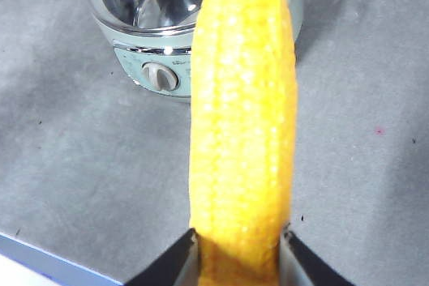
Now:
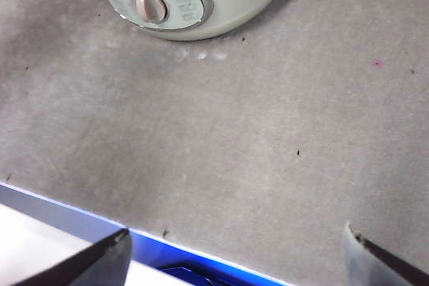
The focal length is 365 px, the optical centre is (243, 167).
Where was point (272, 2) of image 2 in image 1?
hidden
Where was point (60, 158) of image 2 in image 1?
[69, 215]
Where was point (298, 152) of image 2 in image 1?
[302, 218]
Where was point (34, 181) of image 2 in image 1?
[42, 237]
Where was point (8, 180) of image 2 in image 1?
[17, 235]
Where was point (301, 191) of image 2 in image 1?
hidden
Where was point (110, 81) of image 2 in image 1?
[121, 139]
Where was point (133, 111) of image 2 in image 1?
[142, 169]
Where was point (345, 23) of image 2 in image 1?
[348, 91]
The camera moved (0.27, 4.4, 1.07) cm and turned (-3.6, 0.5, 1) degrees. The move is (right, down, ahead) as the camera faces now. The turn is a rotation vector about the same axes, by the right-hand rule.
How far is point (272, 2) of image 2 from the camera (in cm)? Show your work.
Same point in image 1: hidden, so can't triangulate
Estimated depth ≈ 45.2 cm
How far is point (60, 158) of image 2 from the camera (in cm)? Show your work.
Same point in image 1: (69, 215)
Lens distortion: small
Without the rotation = (69, 215) rotated by (3.6, -0.5, -1) degrees = (67, 195)
Disparity in y = 195 − 158 = 37 px
Pixels from centre = 195 − 167 = 28 px
Depth = (focal length × move down − pixels from centre × move ahead) ÷ disparity = (365 × 4.4 − 28 × 1.07) ÷ 37 = (1606 − 29.96) ÷ 37 = 1576.04 ÷ 37 = 42.6 cm
